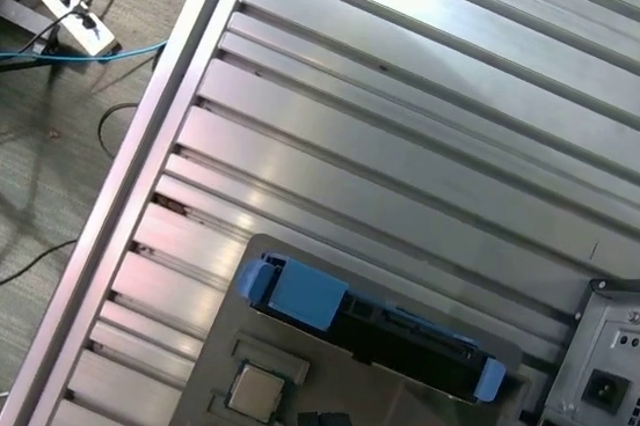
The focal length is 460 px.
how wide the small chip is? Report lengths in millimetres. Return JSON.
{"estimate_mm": 33}
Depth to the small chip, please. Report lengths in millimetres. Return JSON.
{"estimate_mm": 318}
